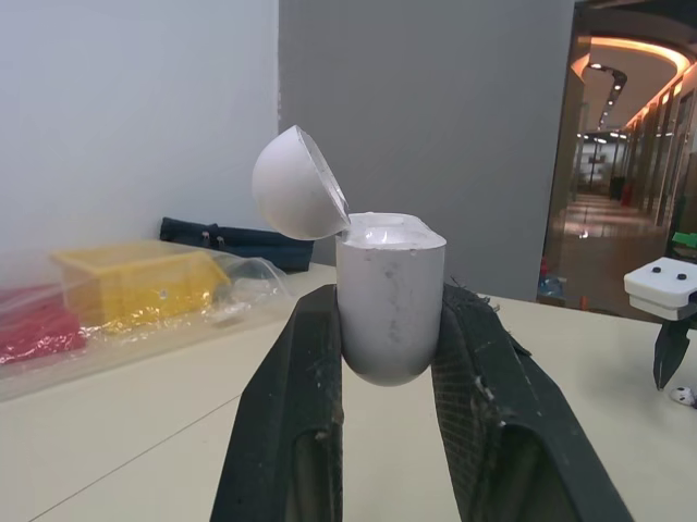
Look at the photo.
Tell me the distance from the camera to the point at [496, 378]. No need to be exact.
6 cm

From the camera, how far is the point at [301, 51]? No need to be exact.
85 cm

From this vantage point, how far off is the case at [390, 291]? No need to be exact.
8 cm

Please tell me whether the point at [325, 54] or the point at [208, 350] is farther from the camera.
the point at [325, 54]

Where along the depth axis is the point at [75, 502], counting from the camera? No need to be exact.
23 cm

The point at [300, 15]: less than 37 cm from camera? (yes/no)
no

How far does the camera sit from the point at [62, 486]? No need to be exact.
24 cm

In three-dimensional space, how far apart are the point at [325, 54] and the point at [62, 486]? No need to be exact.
81 cm

